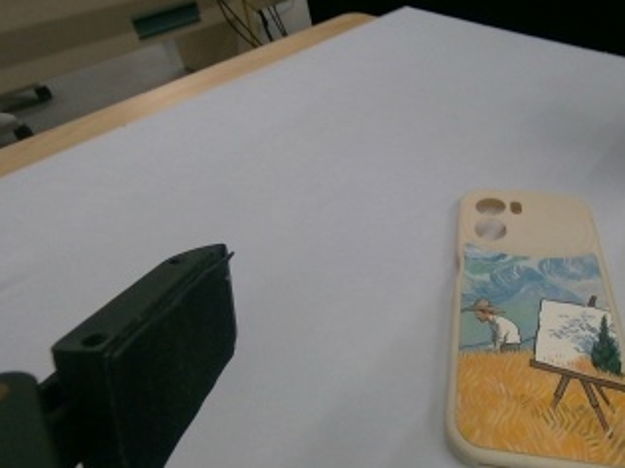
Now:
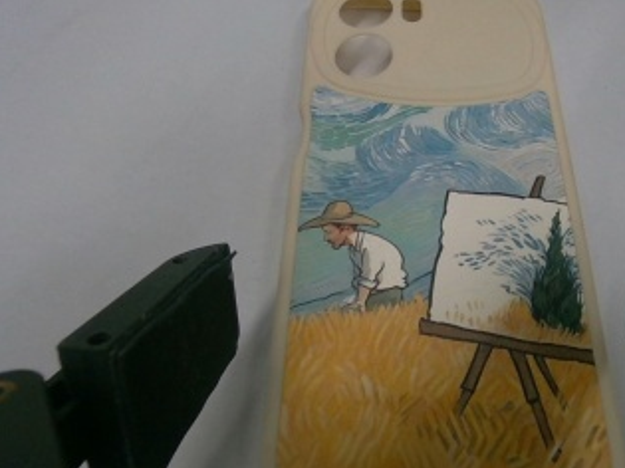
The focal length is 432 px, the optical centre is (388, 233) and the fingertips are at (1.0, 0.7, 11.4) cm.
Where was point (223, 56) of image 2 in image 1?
[408, 225]
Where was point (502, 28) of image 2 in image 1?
[569, 220]
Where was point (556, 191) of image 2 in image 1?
[603, 304]
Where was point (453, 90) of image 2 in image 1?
[542, 249]
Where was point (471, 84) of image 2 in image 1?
[552, 247]
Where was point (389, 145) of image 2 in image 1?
[508, 274]
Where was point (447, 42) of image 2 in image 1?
[537, 225]
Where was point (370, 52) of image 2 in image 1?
[493, 228]
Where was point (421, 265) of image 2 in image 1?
[529, 334]
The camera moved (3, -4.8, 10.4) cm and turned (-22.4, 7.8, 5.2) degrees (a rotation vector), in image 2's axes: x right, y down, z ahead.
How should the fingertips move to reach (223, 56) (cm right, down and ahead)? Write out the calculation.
Same point in image 1: (408, 225)
Lens distortion: small
With the camera's turn undone = (408, 225) rotated by (22.4, -7.8, -5.2) degrees = (338, 46)
Parallax in x = 338 - 223 = 115 px
Pixels from centre = 338 - 388 = -50 px
Depth = (focal length * move right - pixels from centre * move ahead) / parallax = (432 * 3 - (-50) * 10.4) / 115 = (1296 - (-520)) / 115 = 1816 / 115 = 15.8 cm
Right of the camera = (x - centre x) * depth / focal length = (223 - 388) * 15.8 / 432 = -6.0 cm
Down from the camera = (y - centre y) * depth / focal length = (56 - 233) * 15.8 / 432 = -6.5 cm
From the fingertips = (right, down, depth) - fingertips = (-6.0, -6.5, 15.8) - (1.0, 0.7, 11.4) = (-7.0, -7.2, 4.4) cm
Is that point where the fingertips would close? no
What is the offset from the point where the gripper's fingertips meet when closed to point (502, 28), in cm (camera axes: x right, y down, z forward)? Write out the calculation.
Same point in image 1: (569, 220)
Lens distortion: small
With the camera's turn undone = (569, 220) rotated by (22.4, -7.8, -5.2) degrees = (507, 29)
Parallax in x = 507 - 502 = 5 px, too small to triangulate
Estimated depth ~ 14.8 cm
Right of the camera = (x - centre x) * depth / focal length = (502 - 388) * 14.8 / 432 = 3.9 cm
Down from the camera = (y - centre y) * depth / focal length = (28 - 233) * 14.8 / 432 = -7.0 cm
From the fingertips = (right, down, depth) - fingertips = (3.9, -7.0, 14.8) - (1.0, 0.7, 11.4) = (2.9, -7.7, 3.4) cm
Is that point where the fingertips would close? no
